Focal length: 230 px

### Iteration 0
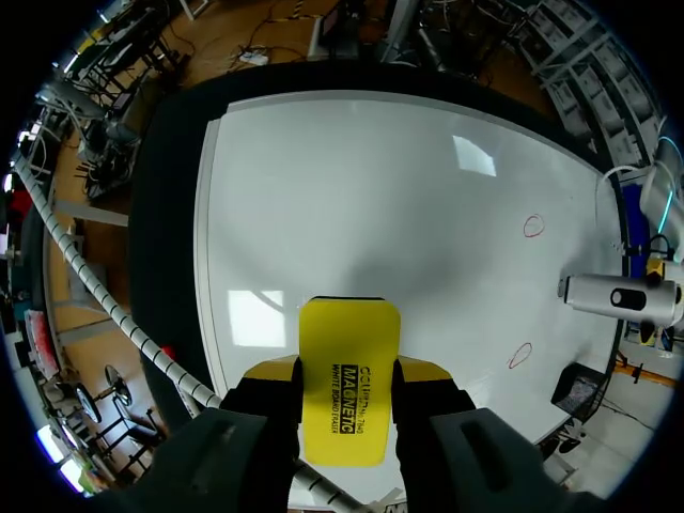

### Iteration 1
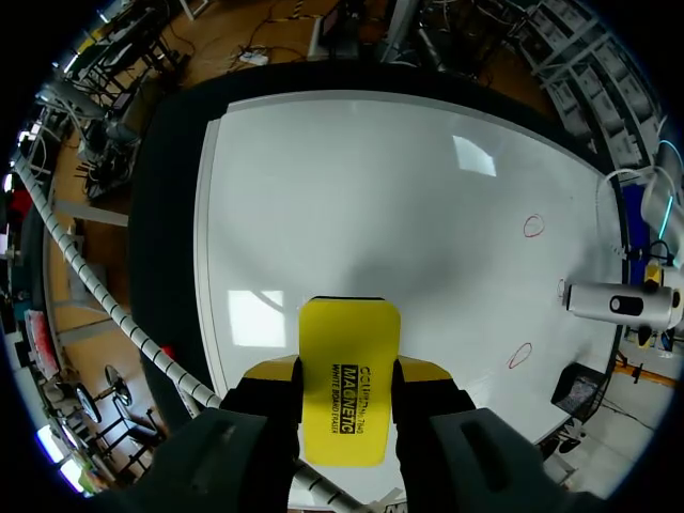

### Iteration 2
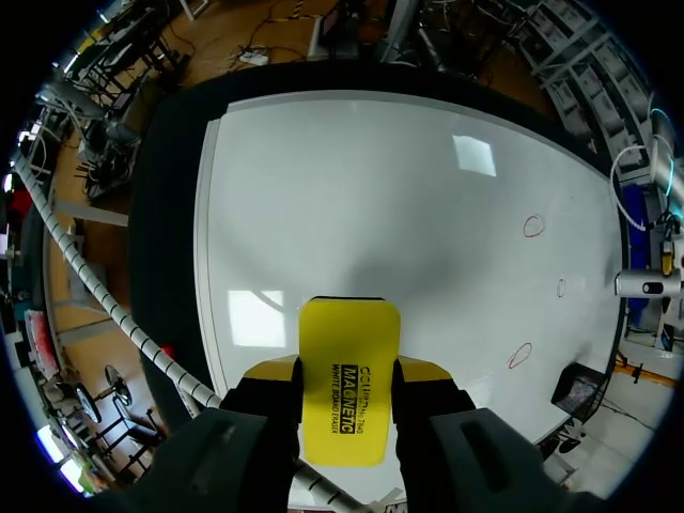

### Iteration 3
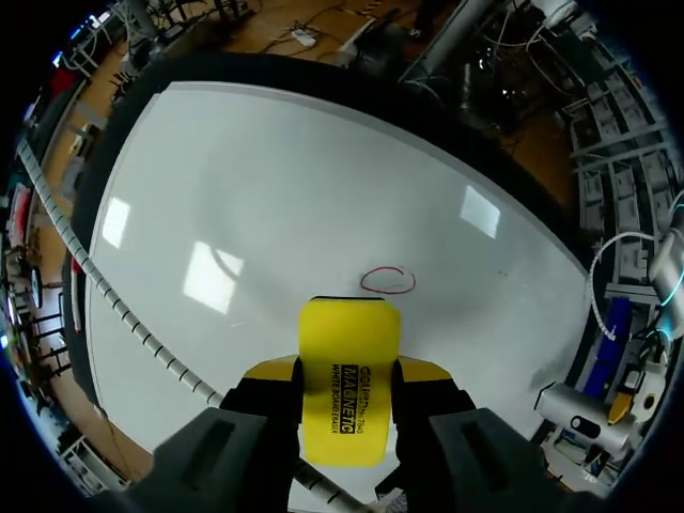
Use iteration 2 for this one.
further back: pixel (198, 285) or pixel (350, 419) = pixel (198, 285)
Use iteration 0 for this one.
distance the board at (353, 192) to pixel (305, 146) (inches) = 2.6
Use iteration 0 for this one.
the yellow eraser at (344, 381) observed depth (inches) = 3.8
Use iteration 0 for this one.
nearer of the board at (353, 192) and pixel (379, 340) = pixel (379, 340)
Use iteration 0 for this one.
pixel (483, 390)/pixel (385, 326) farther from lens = pixel (483, 390)
